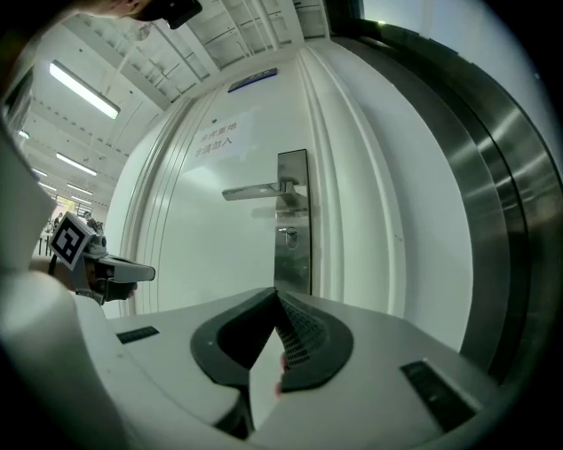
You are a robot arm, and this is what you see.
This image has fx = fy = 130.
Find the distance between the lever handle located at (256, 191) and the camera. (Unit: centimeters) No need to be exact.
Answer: 22
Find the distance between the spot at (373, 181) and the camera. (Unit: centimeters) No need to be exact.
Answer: 18
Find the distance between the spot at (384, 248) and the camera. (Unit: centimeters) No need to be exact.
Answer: 16
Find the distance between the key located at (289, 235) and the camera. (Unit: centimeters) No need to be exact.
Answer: 25
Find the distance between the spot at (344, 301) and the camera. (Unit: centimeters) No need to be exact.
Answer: 17
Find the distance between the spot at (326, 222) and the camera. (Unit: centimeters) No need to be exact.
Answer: 21
